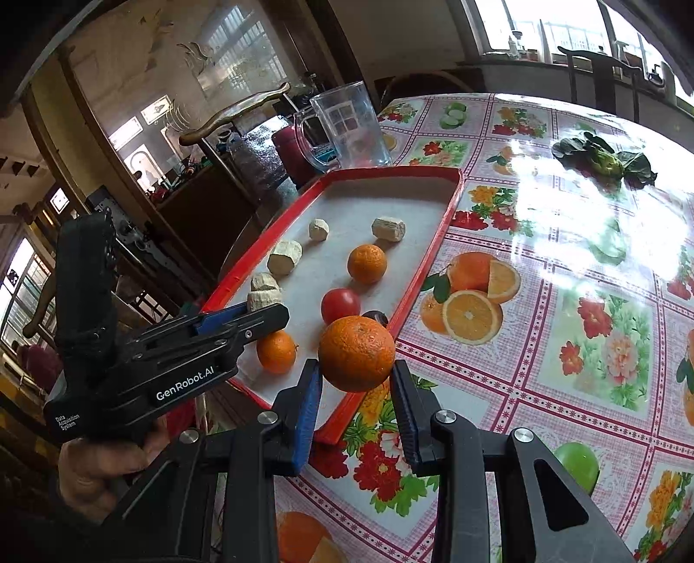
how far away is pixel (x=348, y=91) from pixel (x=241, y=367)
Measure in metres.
0.354 metres
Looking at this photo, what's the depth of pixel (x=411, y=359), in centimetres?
18.0 centimetres
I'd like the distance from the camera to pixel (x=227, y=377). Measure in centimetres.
12.1 centimetres
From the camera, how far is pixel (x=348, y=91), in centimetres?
27.4 centimetres
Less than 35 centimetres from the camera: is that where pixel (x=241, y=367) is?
yes
